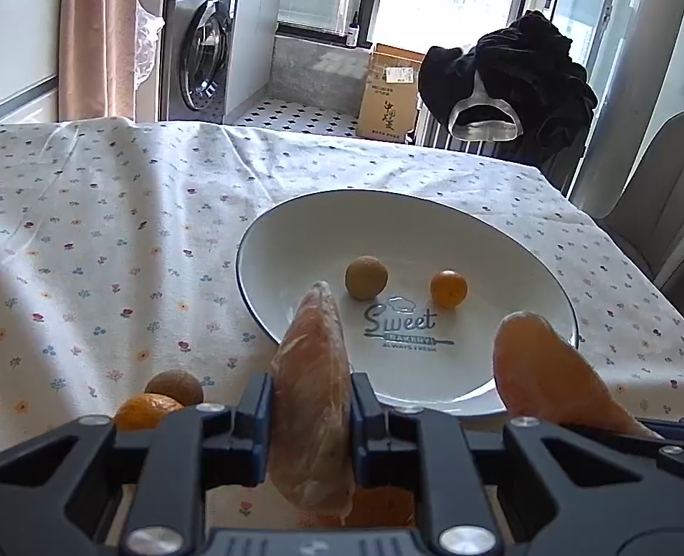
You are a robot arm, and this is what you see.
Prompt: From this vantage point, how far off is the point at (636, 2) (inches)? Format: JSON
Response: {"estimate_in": 41.7}

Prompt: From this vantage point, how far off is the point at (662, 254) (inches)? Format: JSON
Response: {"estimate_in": 41.8}

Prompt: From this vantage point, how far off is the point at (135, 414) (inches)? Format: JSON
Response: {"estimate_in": 7.8}

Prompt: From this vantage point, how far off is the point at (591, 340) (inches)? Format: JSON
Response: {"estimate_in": 13.8}

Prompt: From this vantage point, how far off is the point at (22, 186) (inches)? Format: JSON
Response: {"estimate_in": 14.6}

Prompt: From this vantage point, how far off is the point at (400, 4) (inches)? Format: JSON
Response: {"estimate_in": 100.9}

